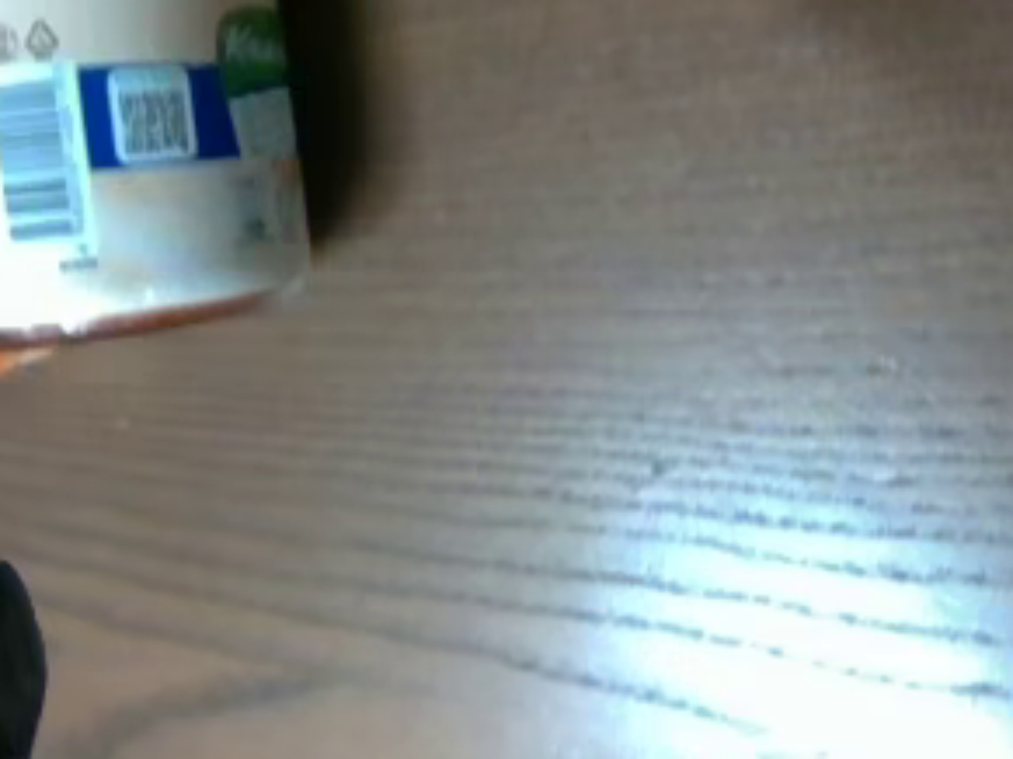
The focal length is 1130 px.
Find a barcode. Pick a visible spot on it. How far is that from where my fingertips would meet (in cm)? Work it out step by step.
Where the fingertips would meet: at (575, 640), depth ≈ 9.5 cm
Barcode: at (26, 113), depth ≈ 17.6 cm
Forward = object depth − fingertip depth = 17.6 − 9.5 = 8.1 cm
Right of the fingertips ≈ -8.6 cm
Down from the fingertips ≈ -5.2 cm
Distance = √(forward² + right² + down²) = √(8.1² + (-8.6)² + (-5.2)²) = 12.9 cm
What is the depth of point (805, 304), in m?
0.202
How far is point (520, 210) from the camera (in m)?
0.220
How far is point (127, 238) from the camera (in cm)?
18.0
